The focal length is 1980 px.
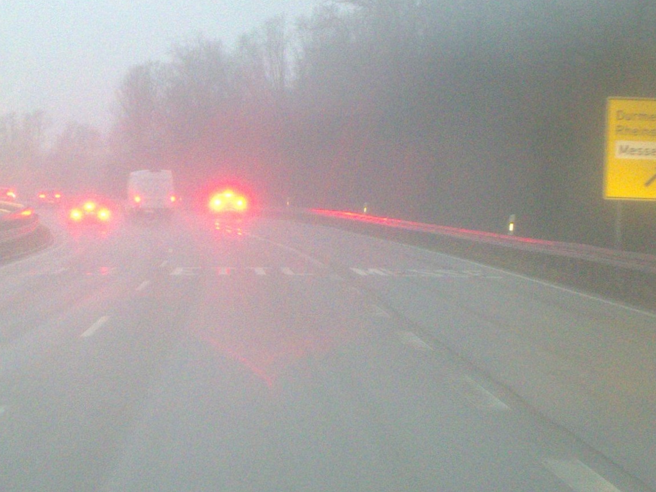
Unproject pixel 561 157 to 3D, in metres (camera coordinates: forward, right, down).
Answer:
(43.89, 5.14, -1.94)

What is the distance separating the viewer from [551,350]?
145 ft

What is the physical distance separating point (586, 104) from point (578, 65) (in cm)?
88

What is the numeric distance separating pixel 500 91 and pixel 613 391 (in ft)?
23.1

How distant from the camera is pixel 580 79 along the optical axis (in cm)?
4386

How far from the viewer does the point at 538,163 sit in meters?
44.1

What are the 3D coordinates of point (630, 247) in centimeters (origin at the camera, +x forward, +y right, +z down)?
(4382, 666, 3)

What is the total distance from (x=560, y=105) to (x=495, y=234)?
3183 millimetres

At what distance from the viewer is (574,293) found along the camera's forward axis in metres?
44.0

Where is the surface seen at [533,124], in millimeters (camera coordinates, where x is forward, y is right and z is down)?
(44055, 4569, -2675)

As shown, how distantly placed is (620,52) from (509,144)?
312 centimetres

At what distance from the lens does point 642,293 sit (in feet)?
144

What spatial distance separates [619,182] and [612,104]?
1.71 m

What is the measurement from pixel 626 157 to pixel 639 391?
16.8ft

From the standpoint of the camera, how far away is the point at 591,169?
144 ft

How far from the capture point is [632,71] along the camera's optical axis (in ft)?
143

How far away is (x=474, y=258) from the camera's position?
4418cm

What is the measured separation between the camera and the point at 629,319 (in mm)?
43779
